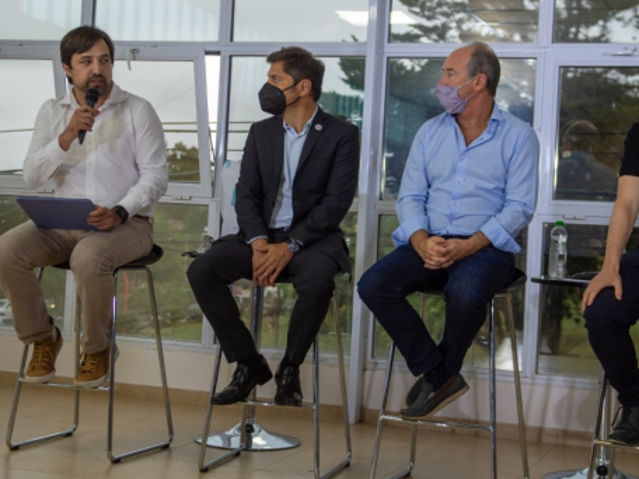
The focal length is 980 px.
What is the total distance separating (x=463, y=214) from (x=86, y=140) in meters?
1.59

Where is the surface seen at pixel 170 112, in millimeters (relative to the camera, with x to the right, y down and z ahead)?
(-767, -654, 5107)

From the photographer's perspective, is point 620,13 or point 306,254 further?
point 620,13

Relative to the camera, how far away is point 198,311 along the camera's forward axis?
5.05 m

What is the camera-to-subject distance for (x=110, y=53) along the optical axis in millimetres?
4037

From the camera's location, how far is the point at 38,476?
11.2ft

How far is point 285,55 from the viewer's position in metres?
3.85

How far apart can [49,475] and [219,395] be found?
63 cm

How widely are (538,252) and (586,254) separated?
0.21 meters

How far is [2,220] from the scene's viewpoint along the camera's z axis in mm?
5425

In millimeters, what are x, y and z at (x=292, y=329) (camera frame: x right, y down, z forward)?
(-96, 320, 3496)

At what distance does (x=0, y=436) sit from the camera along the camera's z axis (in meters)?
4.03

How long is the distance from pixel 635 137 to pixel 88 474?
2.21 m

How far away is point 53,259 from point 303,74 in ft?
3.93

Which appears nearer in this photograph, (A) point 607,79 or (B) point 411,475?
(B) point 411,475

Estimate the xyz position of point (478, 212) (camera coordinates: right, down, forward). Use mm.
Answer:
(570, -98, 3497)

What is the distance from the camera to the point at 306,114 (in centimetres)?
386

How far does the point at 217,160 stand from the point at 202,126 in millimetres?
198

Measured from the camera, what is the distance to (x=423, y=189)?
3639mm

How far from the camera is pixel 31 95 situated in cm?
539
